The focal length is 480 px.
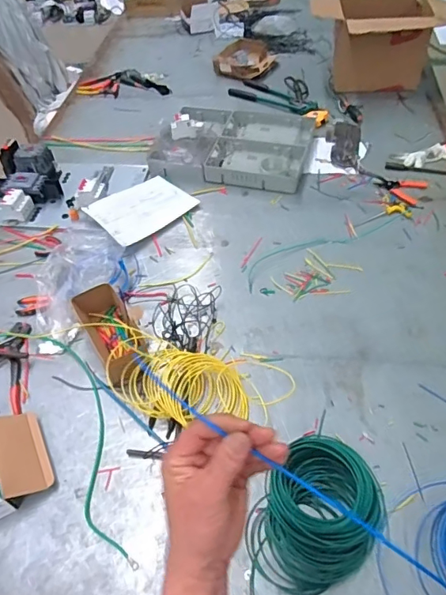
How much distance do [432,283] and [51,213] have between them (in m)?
1.097

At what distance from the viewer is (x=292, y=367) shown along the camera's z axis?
1.096m

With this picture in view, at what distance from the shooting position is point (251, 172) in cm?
146.2

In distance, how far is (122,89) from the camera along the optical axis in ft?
6.195

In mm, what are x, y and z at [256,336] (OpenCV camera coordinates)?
(80, 92, 1153)

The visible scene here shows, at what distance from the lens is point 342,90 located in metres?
1.804

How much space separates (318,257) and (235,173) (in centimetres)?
39.4

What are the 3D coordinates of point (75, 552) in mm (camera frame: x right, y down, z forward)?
(-269, 465, 877)

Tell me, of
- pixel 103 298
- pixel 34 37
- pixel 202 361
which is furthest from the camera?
pixel 34 37

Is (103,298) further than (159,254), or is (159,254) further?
(159,254)

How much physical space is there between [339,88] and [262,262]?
0.923m

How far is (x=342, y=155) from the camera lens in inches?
61.17

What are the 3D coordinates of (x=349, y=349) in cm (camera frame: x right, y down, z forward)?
(29.0, 11.9, 110.7)

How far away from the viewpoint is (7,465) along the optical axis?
93.1cm

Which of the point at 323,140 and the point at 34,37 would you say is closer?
the point at 323,140

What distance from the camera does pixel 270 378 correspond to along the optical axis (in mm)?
1079

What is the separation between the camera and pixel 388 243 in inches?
52.27

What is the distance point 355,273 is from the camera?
1252 millimetres

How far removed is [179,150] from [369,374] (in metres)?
0.904

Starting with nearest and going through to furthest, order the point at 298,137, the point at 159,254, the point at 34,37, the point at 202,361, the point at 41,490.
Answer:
1. the point at 41,490
2. the point at 202,361
3. the point at 159,254
4. the point at 298,137
5. the point at 34,37

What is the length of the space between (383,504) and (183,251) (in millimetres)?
788

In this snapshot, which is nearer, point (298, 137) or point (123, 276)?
point (123, 276)

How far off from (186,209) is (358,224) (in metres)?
0.502
